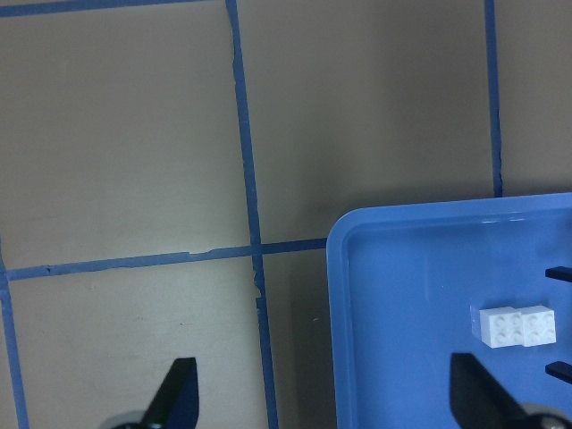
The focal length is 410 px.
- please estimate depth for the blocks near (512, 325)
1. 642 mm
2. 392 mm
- 2. 392 mm
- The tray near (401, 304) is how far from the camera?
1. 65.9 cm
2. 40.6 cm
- 2. 40.6 cm
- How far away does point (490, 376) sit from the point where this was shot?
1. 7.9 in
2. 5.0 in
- 2. 5.0 in
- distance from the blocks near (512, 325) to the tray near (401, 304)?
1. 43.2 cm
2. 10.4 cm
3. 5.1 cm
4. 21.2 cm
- 2. 10.4 cm
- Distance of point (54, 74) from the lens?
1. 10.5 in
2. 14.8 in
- 2. 14.8 in
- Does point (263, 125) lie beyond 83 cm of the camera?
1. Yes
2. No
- 2. No
